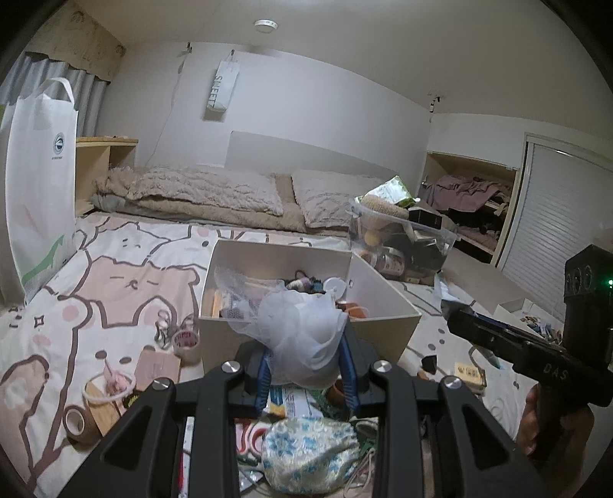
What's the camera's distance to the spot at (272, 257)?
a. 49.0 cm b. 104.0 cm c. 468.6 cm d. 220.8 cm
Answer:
a. 49.0 cm
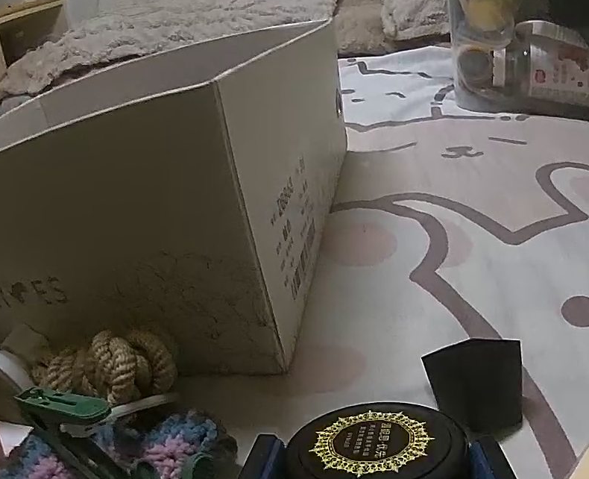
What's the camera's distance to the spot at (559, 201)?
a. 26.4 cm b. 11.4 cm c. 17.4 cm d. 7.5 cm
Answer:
a. 26.4 cm
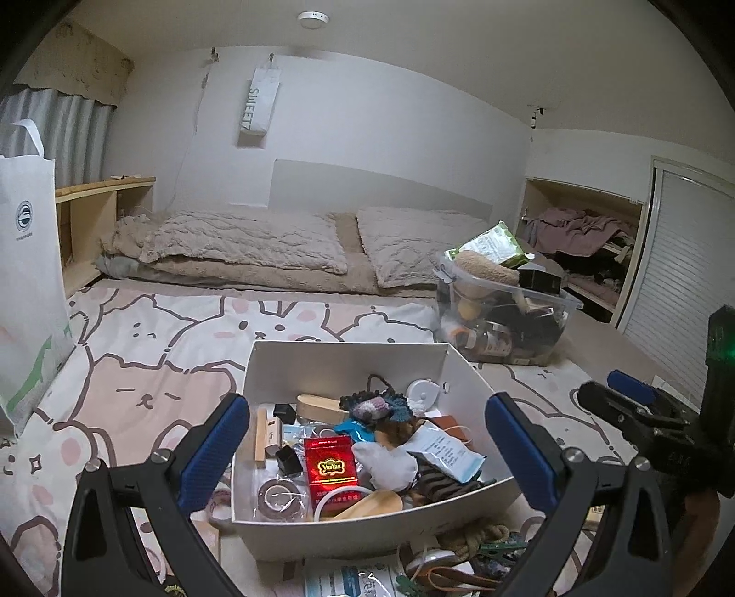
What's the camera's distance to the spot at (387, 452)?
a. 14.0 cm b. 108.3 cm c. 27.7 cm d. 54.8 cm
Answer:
c. 27.7 cm
